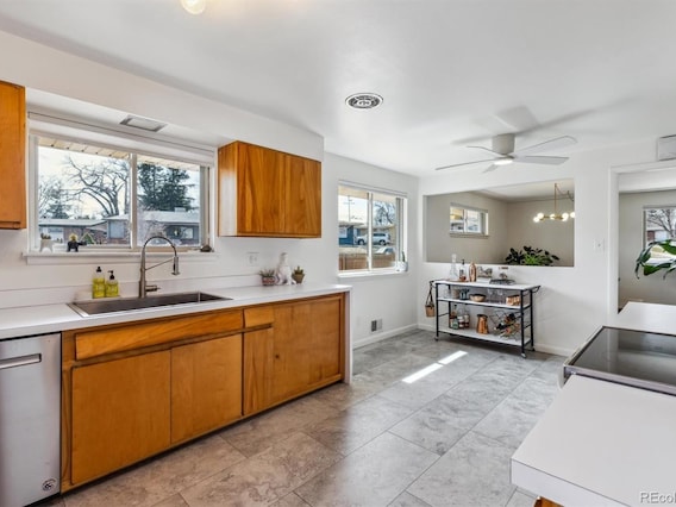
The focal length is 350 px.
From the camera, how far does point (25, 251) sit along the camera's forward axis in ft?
6.99

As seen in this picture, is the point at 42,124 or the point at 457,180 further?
the point at 457,180

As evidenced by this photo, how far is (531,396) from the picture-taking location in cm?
302

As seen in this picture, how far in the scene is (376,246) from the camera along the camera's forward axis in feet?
16.3

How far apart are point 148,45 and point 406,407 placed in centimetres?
298

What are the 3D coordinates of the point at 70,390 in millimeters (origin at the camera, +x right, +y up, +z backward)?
(-1346, -693, -1778)

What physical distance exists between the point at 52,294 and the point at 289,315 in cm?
155

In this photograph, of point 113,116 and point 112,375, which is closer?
point 112,375

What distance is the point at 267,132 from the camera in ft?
10.0

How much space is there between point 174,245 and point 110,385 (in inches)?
44.9

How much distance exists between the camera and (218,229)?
306 centimetres

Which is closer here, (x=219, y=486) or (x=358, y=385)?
(x=219, y=486)

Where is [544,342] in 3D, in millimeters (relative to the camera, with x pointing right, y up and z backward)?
(2513, -1080, -4337)

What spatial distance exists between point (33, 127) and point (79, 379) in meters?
1.63

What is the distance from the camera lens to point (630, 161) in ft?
12.1

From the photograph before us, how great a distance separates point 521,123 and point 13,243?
381 centimetres

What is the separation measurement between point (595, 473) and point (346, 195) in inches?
160

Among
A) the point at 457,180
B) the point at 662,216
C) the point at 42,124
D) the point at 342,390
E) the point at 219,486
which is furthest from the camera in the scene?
the point at 662,216

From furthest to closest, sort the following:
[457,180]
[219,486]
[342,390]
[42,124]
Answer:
[457,180]
[342,390]
[42,124]
[219,486]

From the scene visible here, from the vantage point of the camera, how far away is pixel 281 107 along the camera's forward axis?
111 inches

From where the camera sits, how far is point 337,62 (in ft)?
6.97

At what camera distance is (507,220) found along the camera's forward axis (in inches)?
314

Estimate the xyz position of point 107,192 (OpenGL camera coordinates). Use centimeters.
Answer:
(-171, 45, -262)
